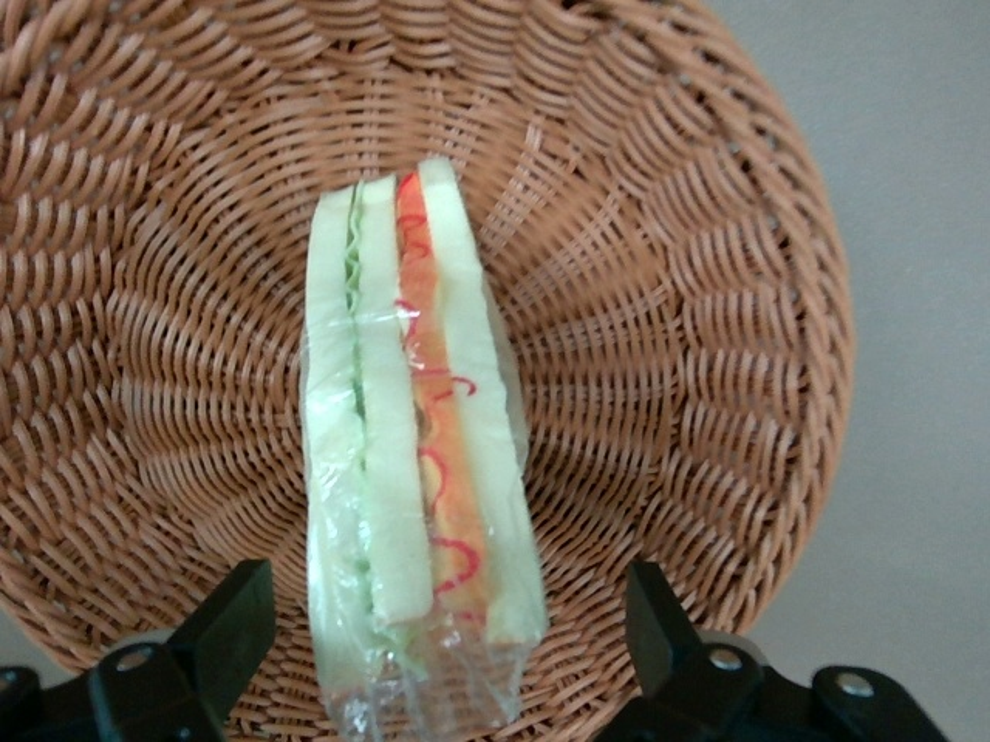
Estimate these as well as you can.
[request] How much should the end effector move right or left, up or down, and forward or back to get to the sandwich near (415,466)? No need to be exact. Spell it out.
[reply] Seven millimetres left, thirty-seven millimetres up and twenty-three millimetres back
